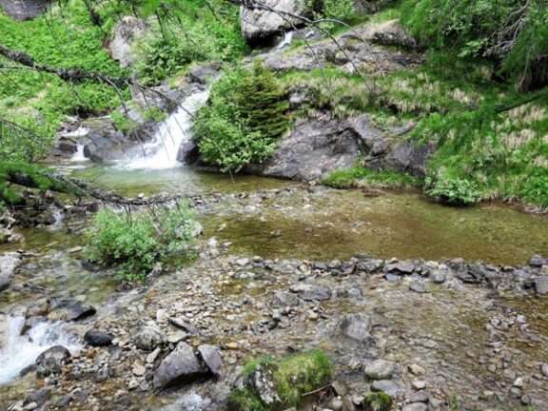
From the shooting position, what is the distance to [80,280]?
656cm

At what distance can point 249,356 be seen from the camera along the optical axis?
462 cm

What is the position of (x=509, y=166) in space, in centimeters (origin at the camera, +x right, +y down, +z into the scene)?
(635, -106, 1091)

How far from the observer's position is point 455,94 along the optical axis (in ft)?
44.1

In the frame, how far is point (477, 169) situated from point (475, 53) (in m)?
4.55

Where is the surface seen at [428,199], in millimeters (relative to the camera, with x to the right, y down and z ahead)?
(4171, -167, 10887)

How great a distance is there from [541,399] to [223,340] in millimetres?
3355

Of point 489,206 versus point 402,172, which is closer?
point 489,206

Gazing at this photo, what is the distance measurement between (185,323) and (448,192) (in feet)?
26.1

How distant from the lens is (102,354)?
15.5 ft

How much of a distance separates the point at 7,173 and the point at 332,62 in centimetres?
1471

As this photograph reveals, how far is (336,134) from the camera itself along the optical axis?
1404 centimetres

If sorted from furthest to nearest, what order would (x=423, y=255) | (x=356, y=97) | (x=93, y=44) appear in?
1. (x=93, y=44)
2. (x=356, y=97)
3. (x=423, y=255)

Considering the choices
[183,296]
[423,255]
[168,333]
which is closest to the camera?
[168,333]

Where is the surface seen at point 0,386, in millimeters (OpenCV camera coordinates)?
(-2961, 1962, 4276)

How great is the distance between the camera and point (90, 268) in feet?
22.7

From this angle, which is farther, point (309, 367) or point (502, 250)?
point (502, 250)

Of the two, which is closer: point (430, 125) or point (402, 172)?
point (430, 125)

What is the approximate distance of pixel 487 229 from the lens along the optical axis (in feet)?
28.3

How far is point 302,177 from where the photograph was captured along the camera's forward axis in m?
13.6

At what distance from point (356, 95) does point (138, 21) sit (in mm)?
12128

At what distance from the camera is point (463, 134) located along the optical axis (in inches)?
150

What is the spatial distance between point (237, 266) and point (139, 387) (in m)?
3.00
